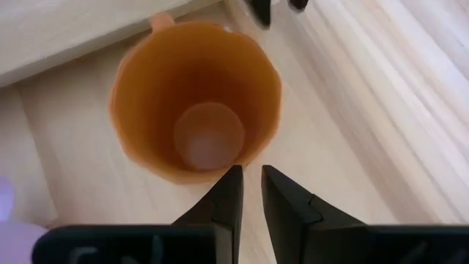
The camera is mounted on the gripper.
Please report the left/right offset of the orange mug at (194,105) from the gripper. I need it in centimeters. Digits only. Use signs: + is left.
5
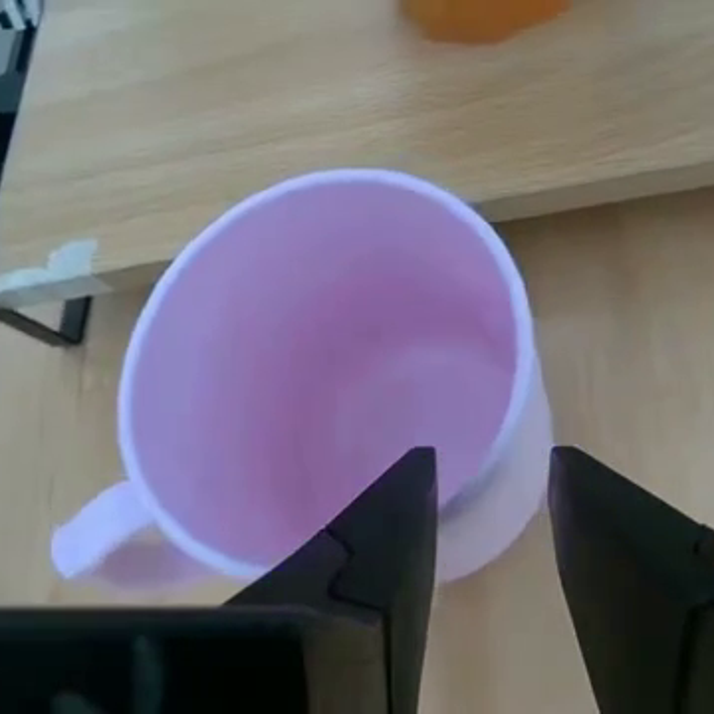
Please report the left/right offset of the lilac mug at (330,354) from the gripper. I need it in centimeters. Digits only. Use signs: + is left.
4
